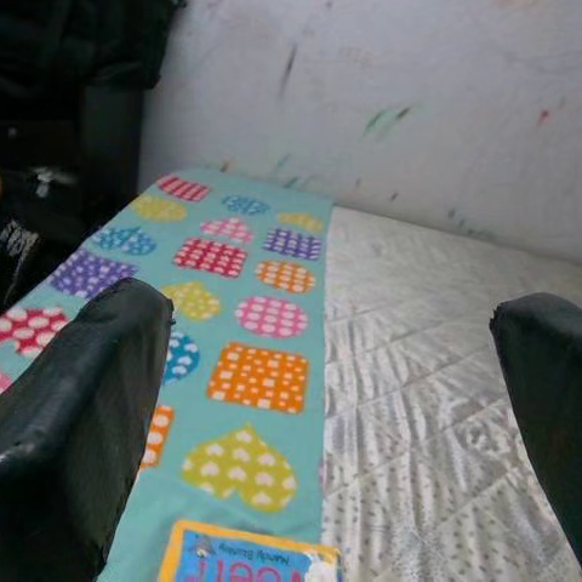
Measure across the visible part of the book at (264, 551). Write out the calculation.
Real size ≈ 15.6 cm
Endpoints: (166, 551), (336, 551)
Apparent size = 336 − 166 = 170 px
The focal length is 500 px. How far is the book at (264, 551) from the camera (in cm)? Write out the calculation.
Depth = focal length × real size ÷ apparent size = 500 × 15.6 ÷ 170 = 45.9 cm
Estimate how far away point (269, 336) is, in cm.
78.8
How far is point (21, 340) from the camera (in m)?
0.646
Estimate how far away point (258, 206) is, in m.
1.284
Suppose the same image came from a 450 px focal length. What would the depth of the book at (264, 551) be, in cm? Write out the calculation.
Depth = focal length × real size ÷ apparent size = 450 × 15.6 ÷ 170 = 41.3 cm
